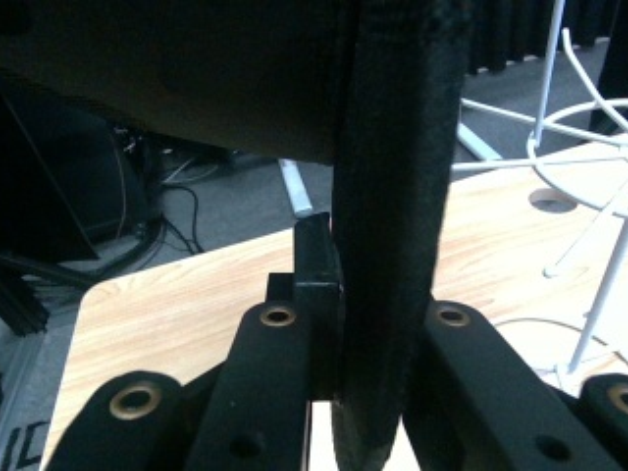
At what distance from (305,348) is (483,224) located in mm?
446

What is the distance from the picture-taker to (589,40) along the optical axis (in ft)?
7.069

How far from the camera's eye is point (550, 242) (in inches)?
17.18

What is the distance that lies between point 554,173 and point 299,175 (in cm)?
123.5

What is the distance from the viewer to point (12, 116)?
1.018m

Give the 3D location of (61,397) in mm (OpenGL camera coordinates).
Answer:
(-231, -148, -380)

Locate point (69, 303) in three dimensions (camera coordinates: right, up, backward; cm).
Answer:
(-77.8, -21.6, -132.5)

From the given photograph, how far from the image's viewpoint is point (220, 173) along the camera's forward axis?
1850mm

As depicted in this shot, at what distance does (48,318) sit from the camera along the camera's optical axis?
50.60 inches

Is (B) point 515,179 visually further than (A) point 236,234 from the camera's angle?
No

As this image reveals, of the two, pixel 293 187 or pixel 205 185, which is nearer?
pixel 293 187

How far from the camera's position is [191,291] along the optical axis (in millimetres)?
461

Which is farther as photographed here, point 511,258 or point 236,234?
point 236,234

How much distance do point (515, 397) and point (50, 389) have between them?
4.299 feet

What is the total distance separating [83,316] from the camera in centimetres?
45.7

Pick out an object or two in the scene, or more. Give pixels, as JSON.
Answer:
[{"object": "black strap", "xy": [389, 216]}]

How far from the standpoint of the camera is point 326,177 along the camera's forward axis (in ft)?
5.440

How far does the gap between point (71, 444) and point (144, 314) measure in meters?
0.425
